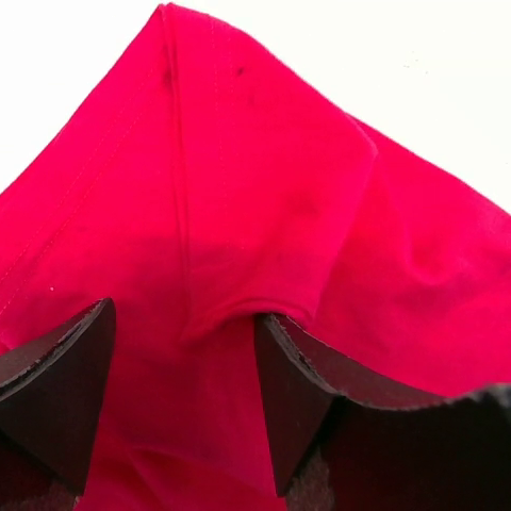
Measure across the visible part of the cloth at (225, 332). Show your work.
Actual size ≈ 18.9 cm
Edge pixels: (87, 488), (395, 143)
Apparent size = √((395 − 87)² + (488 − 143)²) = 462 px
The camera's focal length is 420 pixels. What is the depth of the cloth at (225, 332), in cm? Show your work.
Depth = focal length × actual size ÷ apparent size = 420 × 18.9 ÷ 462 = 17.2 cm
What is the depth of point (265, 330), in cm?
12.5
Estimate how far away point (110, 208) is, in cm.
16.7
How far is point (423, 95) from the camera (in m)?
0.184
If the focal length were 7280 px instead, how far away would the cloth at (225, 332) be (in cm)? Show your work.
Depth = focal length × actual size ÷ apparent size = 7280 × 18.9 ÷ 462 = 297.8 cm
